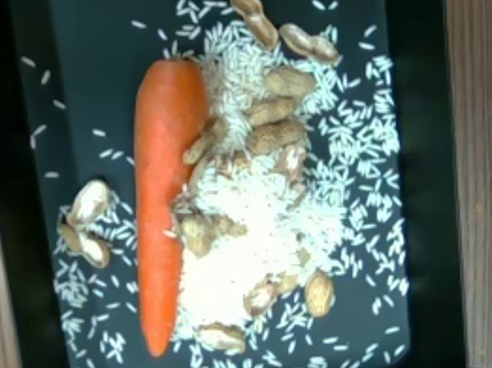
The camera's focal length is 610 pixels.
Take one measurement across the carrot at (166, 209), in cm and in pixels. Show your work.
Real span ≈ 13.6 cm
Opposite edges: (161, 354), (173, 61)
Span in pixels = sqrt((173 - 161)^2 + (354 - 61)^2) = 293 px
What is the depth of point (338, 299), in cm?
29.1
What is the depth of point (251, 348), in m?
0.297
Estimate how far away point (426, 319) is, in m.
0.290
